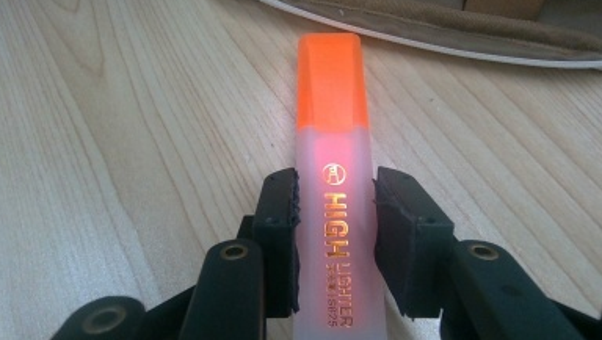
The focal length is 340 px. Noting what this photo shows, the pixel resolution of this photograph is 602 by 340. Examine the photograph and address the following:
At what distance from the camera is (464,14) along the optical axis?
129 millimetres

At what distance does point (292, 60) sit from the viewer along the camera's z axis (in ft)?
0.45

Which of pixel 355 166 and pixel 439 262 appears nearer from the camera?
pixel 439 262

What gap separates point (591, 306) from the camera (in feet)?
0.32

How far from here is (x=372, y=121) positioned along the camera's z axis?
12.5 cm

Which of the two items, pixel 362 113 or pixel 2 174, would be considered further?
pixel 2 174

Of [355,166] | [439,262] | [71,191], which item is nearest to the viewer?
[439,262]

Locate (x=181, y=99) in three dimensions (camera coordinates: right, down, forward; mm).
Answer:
(-46, -27, 132)

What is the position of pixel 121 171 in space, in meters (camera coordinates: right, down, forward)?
(-0.064, 0.001, 0.122)

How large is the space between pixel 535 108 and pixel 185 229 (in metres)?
0.13

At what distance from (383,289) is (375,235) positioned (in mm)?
15

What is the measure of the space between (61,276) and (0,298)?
0.02 metres

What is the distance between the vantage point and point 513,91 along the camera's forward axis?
12.7 centimetres

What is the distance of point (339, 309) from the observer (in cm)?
7.8

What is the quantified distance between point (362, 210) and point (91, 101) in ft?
0.38

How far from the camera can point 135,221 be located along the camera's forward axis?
11.5 centimetres

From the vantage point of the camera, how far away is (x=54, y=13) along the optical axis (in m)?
0.15

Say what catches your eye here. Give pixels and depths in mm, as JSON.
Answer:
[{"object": "orange highlighter", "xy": [331, 107], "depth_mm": 97}]
